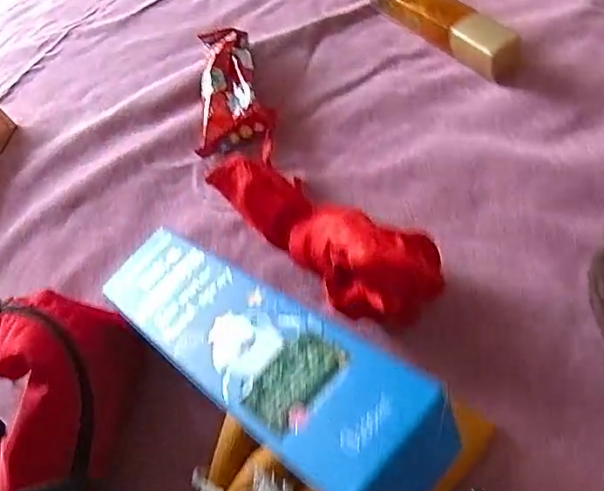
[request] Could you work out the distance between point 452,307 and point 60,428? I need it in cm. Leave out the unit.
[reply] 18.9
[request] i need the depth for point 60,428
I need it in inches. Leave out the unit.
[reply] 8.1
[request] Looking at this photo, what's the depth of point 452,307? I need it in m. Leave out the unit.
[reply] 0.249
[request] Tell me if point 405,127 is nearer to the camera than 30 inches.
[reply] Yes.
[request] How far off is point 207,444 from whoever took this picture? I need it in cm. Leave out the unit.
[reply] 24.7
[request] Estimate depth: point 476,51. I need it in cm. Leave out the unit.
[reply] 30.4
